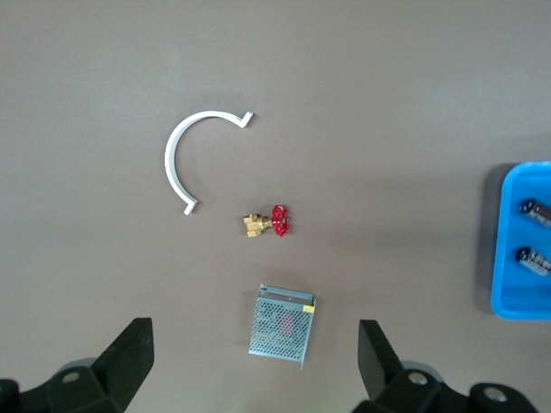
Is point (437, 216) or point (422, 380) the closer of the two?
point (422, 380)

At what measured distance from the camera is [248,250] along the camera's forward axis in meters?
0.616

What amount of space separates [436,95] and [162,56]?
0.442 m

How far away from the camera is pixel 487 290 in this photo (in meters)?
0.605

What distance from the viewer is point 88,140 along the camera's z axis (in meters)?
0.594

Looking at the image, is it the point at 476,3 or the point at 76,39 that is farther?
the point at 76,39

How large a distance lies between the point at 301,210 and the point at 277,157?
9.7 cm

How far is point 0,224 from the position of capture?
0.632m

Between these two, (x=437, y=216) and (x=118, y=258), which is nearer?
(x=437, y=216)

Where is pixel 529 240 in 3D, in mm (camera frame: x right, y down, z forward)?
(428, 58, 580)

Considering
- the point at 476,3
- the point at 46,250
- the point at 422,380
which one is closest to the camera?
the point at 422,380

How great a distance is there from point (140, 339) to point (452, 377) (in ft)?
2.245

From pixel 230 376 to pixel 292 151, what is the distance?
44.2 centimetres

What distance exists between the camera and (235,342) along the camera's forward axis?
652 millimetres

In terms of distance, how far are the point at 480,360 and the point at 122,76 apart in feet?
2.623

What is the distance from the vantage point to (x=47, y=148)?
1.971 ft

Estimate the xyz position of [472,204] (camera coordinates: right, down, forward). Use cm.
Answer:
(32.9, -0.3, 57.7)

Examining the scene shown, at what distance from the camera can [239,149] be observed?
1.911 ft

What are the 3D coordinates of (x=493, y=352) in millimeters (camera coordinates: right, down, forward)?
(397, 265, 626)

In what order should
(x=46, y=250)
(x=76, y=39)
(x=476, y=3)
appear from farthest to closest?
1. (x=46, y=250)
2. (x=76, y=39)
3. (x=476, y=3)

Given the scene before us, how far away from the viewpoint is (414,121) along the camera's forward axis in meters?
0.557

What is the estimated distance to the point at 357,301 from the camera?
0.622 meters

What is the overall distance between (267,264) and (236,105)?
0.277 metres
